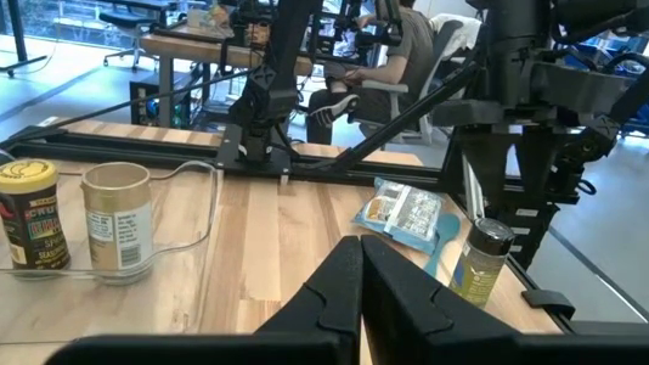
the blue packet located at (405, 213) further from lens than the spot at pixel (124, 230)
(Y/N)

Y.

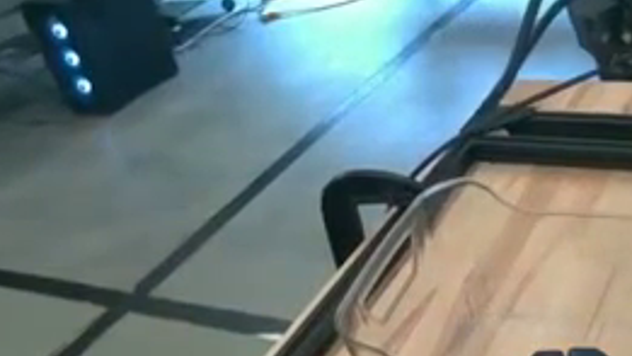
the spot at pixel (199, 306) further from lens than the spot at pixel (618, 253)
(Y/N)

Y.

